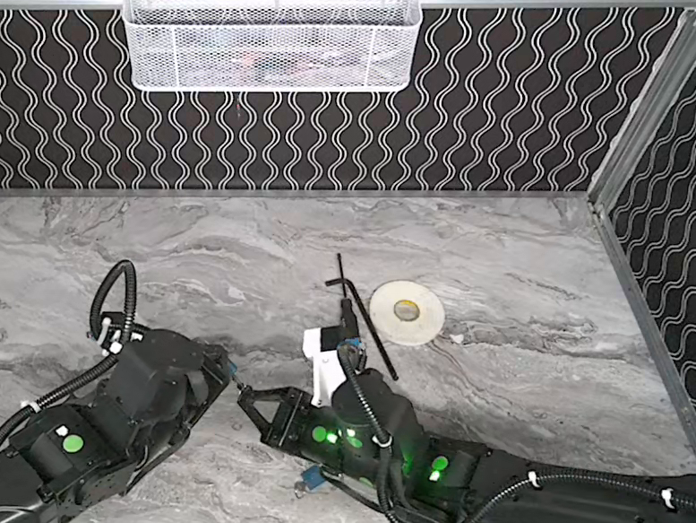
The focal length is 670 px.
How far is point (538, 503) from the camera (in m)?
0.54
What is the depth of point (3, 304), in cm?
107.1
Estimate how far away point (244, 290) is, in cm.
109.1
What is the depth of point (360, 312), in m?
1.06
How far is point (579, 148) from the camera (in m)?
1.18
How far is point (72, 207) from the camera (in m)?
1.20
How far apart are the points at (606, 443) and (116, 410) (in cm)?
72.2
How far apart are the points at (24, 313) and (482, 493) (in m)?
0.75
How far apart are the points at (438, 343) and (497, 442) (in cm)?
16.8
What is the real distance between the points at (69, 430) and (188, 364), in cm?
10.9
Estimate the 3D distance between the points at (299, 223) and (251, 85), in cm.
32.2
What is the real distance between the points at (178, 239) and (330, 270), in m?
0.27
